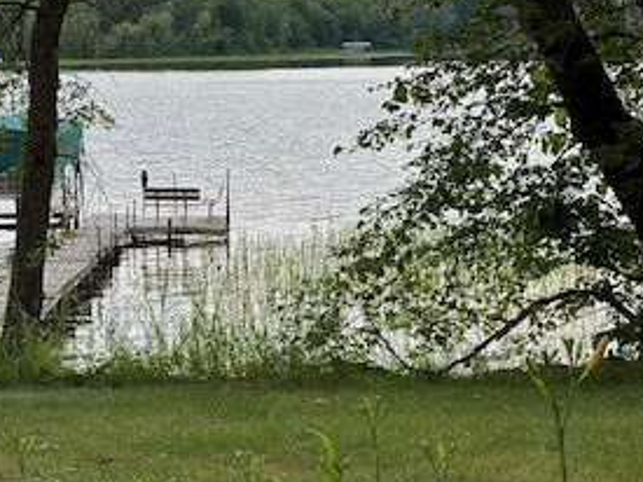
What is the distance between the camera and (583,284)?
1296 centimetres

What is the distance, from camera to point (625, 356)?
12.4 m

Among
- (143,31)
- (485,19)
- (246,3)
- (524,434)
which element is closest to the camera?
(524,434)

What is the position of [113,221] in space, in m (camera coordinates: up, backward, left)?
(0.36, -28.94, 3.74)

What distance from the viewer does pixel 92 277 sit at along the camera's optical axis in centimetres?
2521

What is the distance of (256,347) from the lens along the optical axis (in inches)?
486

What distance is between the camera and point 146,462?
7.79 m

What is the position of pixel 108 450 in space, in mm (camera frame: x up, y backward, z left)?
(-1055, -8097, 1069)

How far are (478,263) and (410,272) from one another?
513 mm

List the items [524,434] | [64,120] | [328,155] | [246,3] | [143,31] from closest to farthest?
[524,434], [64,120], [143,31], [246,3], [328,155]

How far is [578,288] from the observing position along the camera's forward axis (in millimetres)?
12755

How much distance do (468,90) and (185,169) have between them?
3248 cm

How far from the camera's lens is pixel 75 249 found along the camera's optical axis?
27402mm

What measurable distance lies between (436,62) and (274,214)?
20.1 metres

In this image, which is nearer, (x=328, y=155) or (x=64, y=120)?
(x=64, y=120)

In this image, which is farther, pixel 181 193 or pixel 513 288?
pixel 181 193

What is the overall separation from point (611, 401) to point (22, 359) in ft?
15.6

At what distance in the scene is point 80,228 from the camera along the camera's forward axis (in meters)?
29.7

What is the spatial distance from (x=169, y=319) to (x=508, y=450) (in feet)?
35.4

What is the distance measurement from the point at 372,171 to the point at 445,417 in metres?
32.2

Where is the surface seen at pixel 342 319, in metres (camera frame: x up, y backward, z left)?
(-0.59, -12.34, -0.16)

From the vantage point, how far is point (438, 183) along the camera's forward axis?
11924 mm

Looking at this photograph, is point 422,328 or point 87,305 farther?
point 87,305
